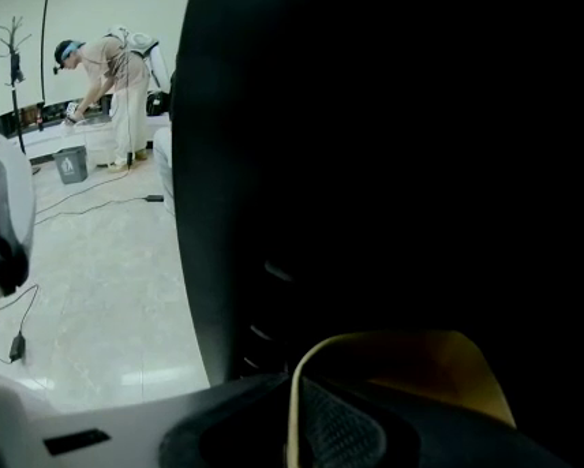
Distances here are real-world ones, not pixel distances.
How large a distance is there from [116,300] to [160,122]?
6.910 feet

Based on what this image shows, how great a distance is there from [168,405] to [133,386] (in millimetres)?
726

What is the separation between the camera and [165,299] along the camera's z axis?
735mm

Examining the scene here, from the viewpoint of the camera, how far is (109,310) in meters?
0.618

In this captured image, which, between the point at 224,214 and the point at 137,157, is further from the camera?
the point at 137,157

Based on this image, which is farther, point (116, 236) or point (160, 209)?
point (160, 209)

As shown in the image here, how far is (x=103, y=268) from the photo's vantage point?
768 mm

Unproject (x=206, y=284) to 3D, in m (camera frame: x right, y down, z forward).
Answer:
(-0.052, 0.030, 0.117)

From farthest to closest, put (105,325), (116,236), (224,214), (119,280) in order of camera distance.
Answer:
1. (116,236)
2. (119,280)
3. (105,325)
4. (224,214)

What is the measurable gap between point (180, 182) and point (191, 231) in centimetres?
2.5

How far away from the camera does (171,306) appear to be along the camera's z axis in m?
0.715

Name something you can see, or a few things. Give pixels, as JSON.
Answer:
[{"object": "yellow container", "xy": [425, 366]}, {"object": "person", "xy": [109, 74]}, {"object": "grey bin", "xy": [70, 167]}]

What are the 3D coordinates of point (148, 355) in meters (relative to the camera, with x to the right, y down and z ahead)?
(-0.497, 0.393, 0.535)

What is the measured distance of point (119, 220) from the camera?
1062 millimetres

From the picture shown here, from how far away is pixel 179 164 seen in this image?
8.2 cm

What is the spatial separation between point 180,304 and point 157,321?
11.3 cm

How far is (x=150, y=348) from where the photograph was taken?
55.6 centimetres

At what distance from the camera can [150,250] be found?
93.7cm
